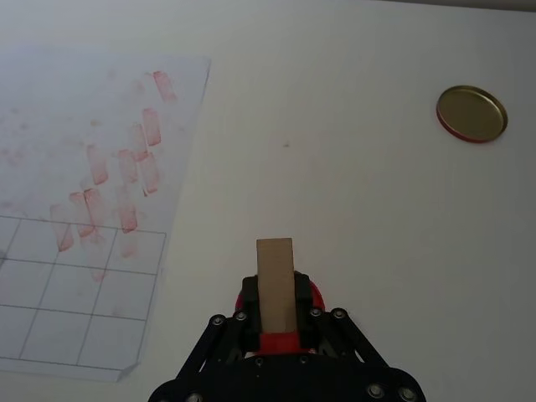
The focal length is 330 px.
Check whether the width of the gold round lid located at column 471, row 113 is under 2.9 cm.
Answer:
No
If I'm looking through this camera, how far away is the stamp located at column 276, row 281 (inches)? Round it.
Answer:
6 in
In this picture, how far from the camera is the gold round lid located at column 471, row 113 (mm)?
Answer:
315 mm
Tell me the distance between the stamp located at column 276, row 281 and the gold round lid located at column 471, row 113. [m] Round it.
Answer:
0.28 m
